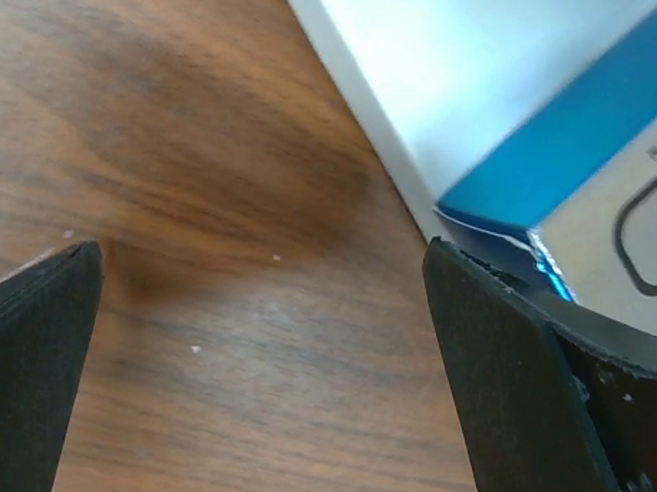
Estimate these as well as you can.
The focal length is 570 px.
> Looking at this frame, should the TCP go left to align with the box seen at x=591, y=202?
no
